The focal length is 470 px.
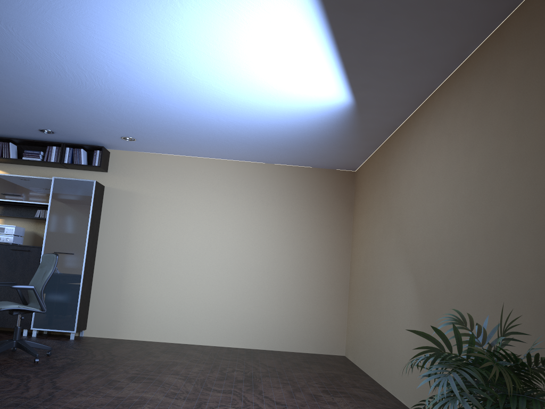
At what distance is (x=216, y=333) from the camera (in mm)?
7496

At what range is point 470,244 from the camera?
3533 millimetres

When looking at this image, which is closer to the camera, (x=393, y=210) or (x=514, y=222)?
(x=514, y=222)

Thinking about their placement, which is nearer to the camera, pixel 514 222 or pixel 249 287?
pixel 514 222

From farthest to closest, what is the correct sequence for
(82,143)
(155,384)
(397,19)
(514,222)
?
(82,143)
(155,384)
(397,19)
(514,222)

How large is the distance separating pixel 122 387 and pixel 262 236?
3752 mm

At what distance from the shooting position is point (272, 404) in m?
4.24

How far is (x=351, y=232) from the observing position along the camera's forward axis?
7.81 meters

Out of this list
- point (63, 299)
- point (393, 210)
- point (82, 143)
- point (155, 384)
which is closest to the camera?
point (155, 384)

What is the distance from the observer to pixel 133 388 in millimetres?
4412

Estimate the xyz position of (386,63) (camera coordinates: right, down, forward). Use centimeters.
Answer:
(98, -132, 406)

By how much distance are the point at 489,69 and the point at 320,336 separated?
16.9 feet

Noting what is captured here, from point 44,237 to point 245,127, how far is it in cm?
355

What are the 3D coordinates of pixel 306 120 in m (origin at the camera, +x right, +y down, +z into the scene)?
(0.41, -1.15, 5.66)

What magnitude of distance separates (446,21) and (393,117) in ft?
6.48

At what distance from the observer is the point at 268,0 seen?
130 inches

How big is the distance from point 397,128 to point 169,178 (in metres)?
3.86

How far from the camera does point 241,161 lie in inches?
310

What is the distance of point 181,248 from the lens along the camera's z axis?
7640 mm

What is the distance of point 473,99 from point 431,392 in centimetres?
244

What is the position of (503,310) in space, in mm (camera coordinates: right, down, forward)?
(1467, 595, 2994)

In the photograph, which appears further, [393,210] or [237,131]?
[237,131]

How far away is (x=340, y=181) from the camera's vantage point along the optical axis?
311 inches
